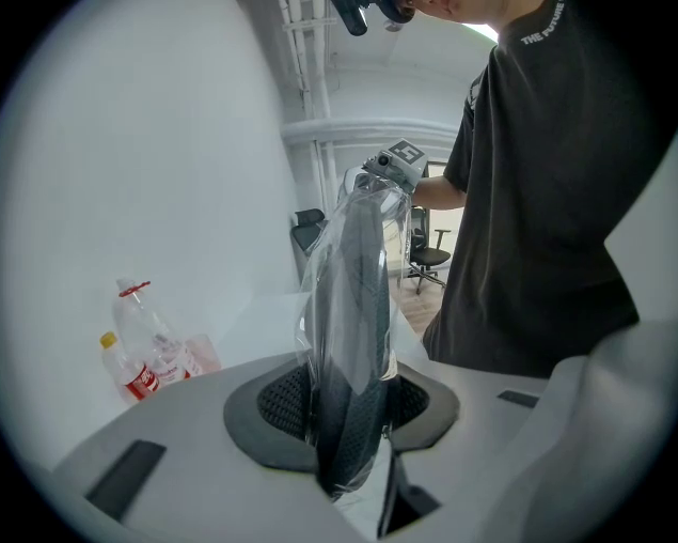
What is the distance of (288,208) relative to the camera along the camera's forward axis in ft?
5.250

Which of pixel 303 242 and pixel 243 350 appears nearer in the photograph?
pixel 243 350

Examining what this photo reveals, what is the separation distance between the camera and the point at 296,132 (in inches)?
57.05

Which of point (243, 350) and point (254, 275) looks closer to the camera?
point (243, 350)

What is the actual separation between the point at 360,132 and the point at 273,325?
87.81 inches

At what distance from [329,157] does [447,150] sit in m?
1.775

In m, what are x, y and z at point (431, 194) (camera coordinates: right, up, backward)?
(0.243, 0.203, -0.364)

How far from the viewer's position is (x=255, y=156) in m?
0.811

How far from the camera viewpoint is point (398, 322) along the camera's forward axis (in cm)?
45.5

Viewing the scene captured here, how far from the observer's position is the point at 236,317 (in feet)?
1.810

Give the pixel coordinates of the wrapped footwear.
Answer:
(355, 317)

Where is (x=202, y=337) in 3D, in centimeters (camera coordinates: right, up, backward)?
(-35.3, -17.0, -32.6)

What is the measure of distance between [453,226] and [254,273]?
283.5 centimetres

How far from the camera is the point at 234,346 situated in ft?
1.388

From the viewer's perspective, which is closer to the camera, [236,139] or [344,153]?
[236,139]

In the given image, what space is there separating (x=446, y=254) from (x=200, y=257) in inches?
91.14

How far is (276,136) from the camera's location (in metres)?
1.229

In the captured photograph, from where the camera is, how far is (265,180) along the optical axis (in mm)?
980
